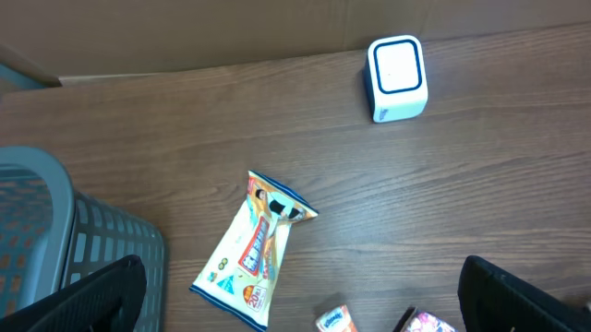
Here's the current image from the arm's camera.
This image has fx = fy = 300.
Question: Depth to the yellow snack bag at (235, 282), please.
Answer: about 463 mm

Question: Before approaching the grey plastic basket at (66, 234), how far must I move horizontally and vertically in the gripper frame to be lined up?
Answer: left: 192 mm, down: 88 mm

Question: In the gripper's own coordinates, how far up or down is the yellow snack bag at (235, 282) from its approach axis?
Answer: down: 293 mm

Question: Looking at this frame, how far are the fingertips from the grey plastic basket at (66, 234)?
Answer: about 246 mm

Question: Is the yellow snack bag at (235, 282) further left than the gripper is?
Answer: yes

